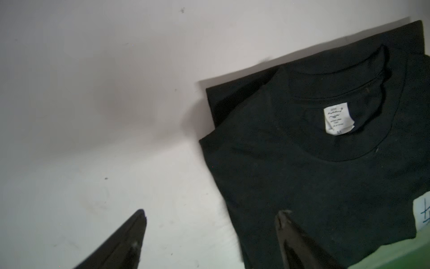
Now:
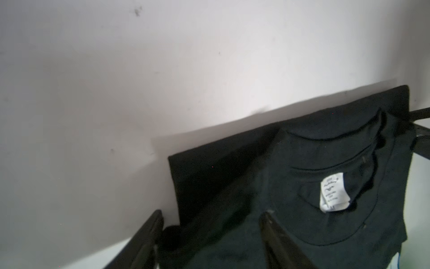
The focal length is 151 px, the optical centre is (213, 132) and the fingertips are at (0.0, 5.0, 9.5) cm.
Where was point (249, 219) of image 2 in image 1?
[260, 130]
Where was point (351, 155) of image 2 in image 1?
[354, 87]
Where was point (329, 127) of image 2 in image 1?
[325, 64]
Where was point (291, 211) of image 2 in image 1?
[297, 130]
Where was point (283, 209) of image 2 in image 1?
[289, 127]
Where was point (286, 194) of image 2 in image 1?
[290, 116]
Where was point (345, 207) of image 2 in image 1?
[351, 129]
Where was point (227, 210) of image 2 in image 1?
[242, 122]
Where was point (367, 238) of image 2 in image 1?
[383, 163]
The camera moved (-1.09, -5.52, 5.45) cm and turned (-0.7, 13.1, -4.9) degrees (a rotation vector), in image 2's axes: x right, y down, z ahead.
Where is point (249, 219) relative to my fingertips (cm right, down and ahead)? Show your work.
In image 1: (260, 130)
Lens distortion: small
With the camera's turn undone = (260, 130) rotated by (0.7, -13.1, 4.9) degrees = (224, 131)
Shift in y = 131 − 219 = -88 px
Pixels from centre = 131 − 132 = -1 px
Depth = (focal length × move down − pixels from centre × move ahead) / shift = (151 × (-5.52) − (-1) × 5.45) / (-88) = (-833.52 − (-5.45)) / (-88) = -828.07 / (-88) = 9.4 cm
Right of the camera ≈ 2.3 cm
Down from the camera ≈ 5.1 cm
Offset = (right, down, depth) − fingertips = (2.3, 5.1, 9.4) − (0.0, 5.0, 9.5) = (2.3, 0.1, -0.1) cm
Would the fingertips close on that exact spot? maybe
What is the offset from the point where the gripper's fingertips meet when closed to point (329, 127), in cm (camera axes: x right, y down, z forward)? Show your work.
In image 1: (325, 64)
Lens distortion: small, but non-square pixels can throw off triangulation
Depth by eye ≈ 12.6 cm
Right of the camera = (x − centre x) × depth / focal length = (329 − 213) × 12.6 / 151 = 9.7 cm
Down from the camera = (y − centre y) × depth / focal length = (127 − 132) × 12.6 / 151 = -0.4 cm
Offset = (right, down, depth) − fingertips = (9.7, -0.4, 12.6) − (0.0, 5.0, 9.5) = (9.7, -5.4, 3.1) cm
Would the fingertips close on that exact spot? no
